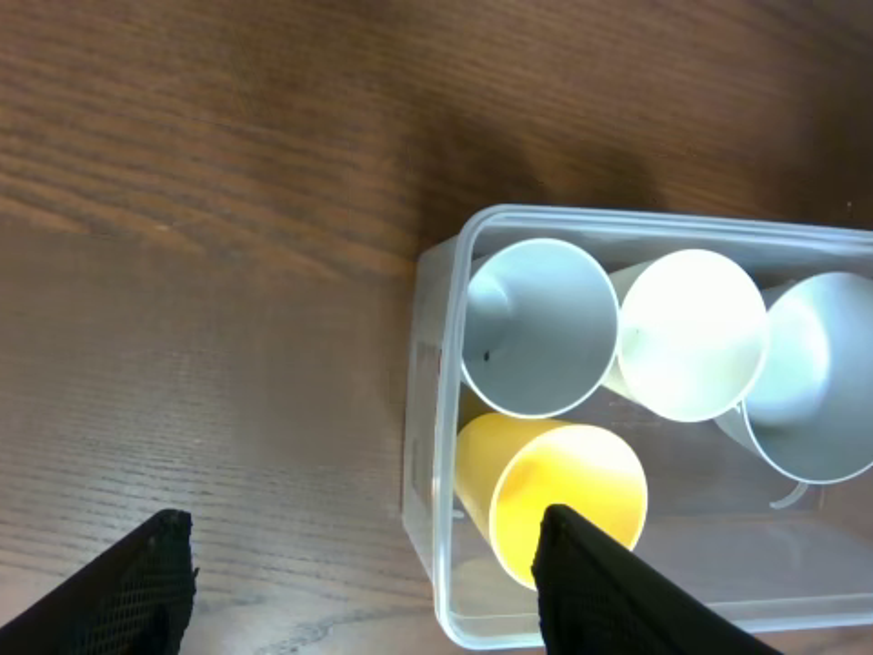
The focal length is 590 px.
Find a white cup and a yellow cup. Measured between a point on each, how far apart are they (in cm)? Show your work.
White cup: at (542, 301), depth ≈ 30.3 cm
Yellow cup: at (535, 481), depth ≈ 32.3 cm
Difference across the image ≈ 9.8 cm
Depth difference = 32.3 - 30.3 = 2.0 cm
Total distance = sqrt(difference across the image^2 + depth difference^2) = sqrt(9.8^2 + 2.0^2) = 10.0 cm
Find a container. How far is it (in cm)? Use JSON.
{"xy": [817, 563], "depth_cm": 35.6}
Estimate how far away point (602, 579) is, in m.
0.070
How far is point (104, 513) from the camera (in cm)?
31.0
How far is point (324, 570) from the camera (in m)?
0.335
